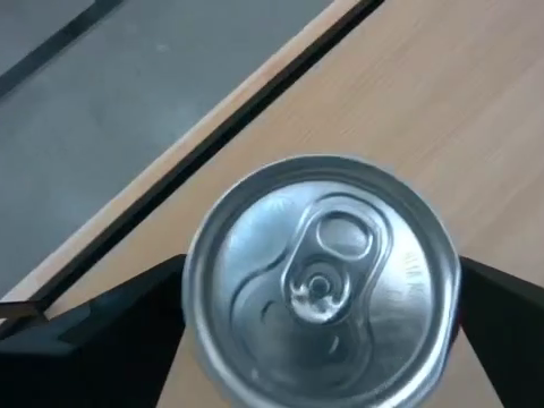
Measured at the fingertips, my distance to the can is 0.9 in.
